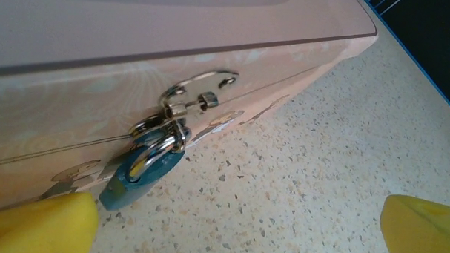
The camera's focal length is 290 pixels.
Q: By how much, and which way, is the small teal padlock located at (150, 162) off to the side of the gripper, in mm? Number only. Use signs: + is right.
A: -25
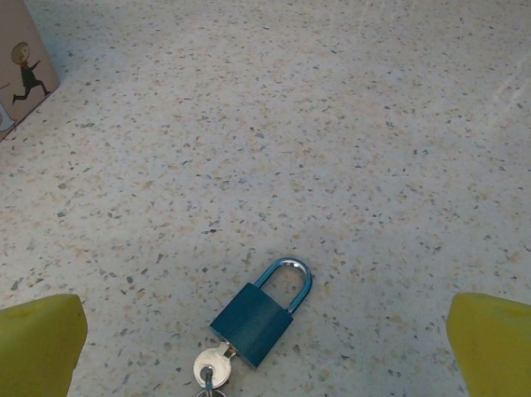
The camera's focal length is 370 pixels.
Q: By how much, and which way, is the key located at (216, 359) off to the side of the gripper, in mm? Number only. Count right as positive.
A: -18
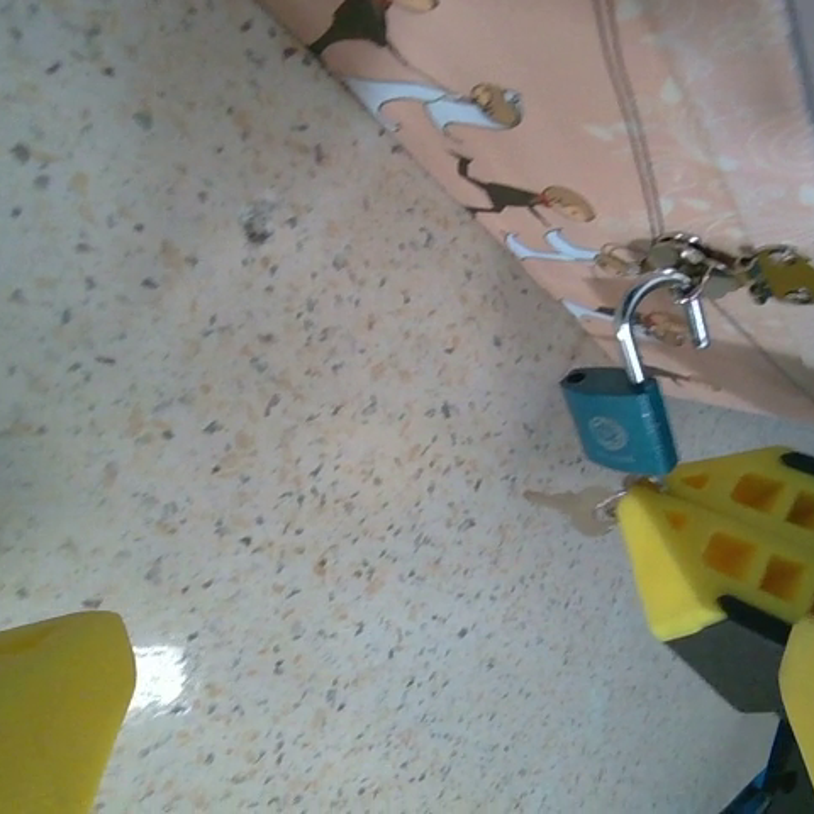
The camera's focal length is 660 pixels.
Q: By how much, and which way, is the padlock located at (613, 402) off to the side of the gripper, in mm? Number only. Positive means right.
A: 36
